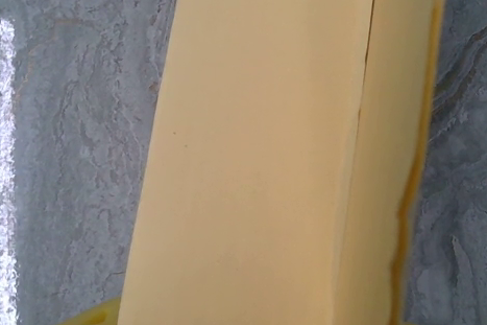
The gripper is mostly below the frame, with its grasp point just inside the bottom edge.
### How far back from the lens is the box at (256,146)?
7.3 cm.

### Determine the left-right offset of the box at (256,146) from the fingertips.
0.4 cm right.

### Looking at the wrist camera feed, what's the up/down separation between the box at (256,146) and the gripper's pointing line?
4.4 cm up.

